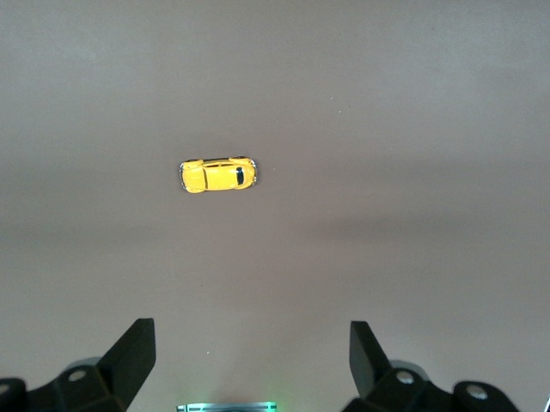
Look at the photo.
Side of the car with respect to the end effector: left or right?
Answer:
left
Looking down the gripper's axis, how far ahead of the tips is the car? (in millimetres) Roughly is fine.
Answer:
313 mm
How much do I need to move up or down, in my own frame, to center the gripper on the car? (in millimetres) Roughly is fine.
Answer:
up by 70 mm
